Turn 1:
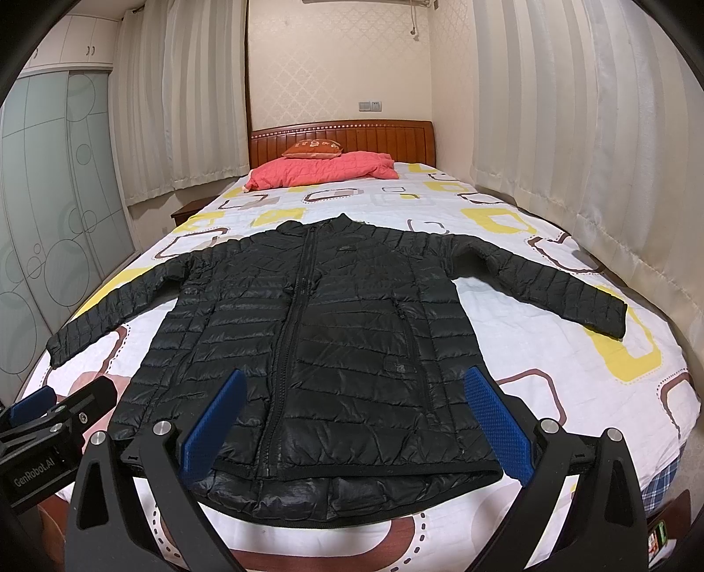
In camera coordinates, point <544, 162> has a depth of 0.661 metres.
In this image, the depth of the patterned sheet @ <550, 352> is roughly 0.328 metres.
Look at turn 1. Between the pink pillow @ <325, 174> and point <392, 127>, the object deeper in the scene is point <392, 127>.
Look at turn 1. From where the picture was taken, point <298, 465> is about 0.193 metres away.
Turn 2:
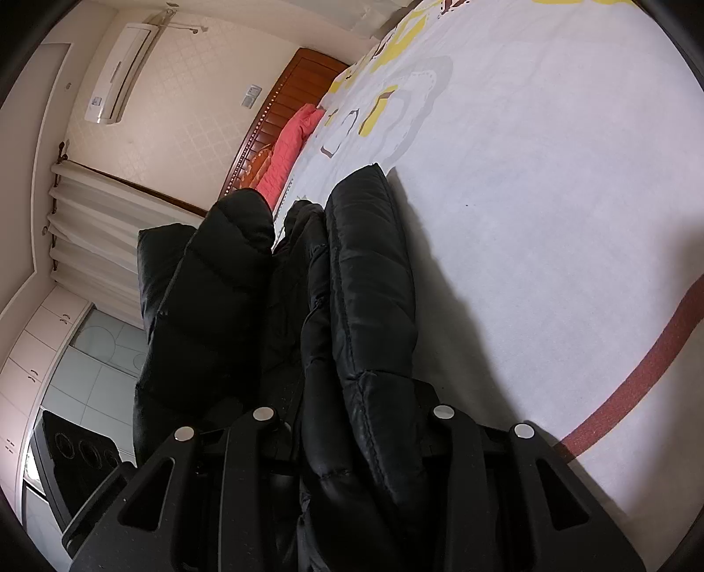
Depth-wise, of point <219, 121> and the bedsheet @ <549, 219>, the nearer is the bedsheet @ <549, 219>.
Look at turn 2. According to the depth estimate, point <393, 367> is 0.085 metres from the camera.
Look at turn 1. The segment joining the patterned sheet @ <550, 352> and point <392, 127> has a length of 1.925 metres.
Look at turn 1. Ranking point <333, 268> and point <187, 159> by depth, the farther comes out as point <187, 159>.
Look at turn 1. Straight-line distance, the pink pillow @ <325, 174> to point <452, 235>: 1.039 metres.
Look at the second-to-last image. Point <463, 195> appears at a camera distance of 1.099 metres.
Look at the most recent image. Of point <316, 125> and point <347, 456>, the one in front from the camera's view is point <347, 456>.
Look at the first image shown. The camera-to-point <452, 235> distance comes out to 0.610 metres.
